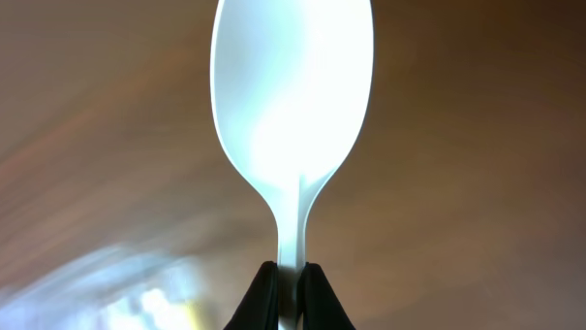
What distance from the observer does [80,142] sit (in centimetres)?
43.4

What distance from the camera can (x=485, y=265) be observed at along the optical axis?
0.821 feet

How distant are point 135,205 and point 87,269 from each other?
0.10 metres

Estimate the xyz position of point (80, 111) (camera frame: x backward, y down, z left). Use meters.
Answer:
(-0.447, -0.078, 0.307)

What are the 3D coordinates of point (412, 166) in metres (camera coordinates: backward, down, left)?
(-0.285, 0.001, -0.108)

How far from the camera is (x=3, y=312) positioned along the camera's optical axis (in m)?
0.41

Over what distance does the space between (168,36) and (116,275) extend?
0.988ft

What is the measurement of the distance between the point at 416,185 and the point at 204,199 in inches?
8.63

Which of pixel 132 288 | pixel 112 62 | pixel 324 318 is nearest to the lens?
pixel 324 318

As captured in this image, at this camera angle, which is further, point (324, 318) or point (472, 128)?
point (472, 128)

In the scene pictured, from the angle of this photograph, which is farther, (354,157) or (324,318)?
(354,157)

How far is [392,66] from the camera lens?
0.31 m

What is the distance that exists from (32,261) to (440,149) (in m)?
0.52

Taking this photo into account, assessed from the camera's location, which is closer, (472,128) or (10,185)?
(472,128)

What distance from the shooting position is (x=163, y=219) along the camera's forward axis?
0.36m

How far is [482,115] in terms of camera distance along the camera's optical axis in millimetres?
275

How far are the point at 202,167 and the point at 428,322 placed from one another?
0.27m

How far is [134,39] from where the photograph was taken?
39.2 centimetres

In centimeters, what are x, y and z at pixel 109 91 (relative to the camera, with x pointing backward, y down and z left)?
(-43.6, -10.3, 25.7)

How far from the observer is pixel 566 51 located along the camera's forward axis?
265mm

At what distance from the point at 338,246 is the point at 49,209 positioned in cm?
39.9

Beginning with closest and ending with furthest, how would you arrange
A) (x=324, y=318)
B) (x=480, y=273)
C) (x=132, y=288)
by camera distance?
1. (x=324, y=318)
2. (x=480, y=273)
3. (x=132, y=288)

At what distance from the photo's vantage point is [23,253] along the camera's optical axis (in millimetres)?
422
